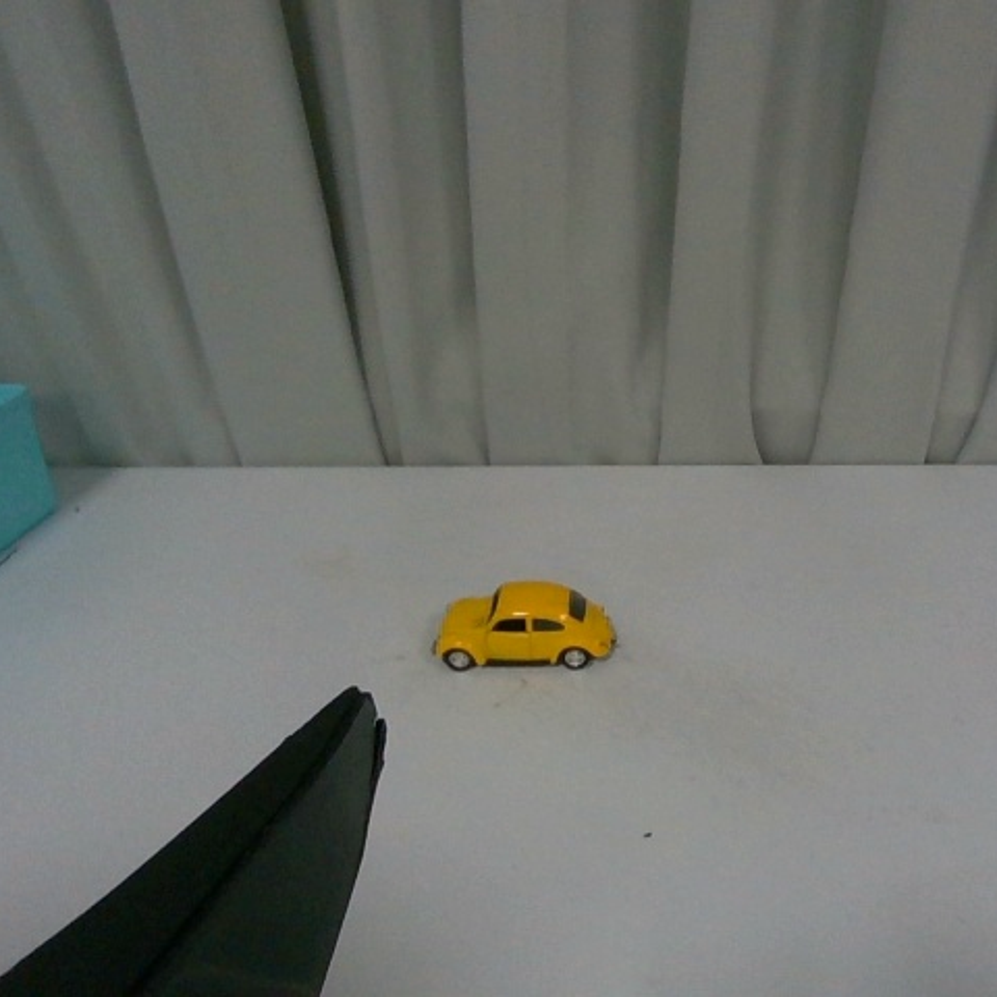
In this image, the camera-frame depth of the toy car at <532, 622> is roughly 0.452 m.
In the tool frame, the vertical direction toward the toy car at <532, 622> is down.
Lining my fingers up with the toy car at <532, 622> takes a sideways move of 0.051 m to the left.
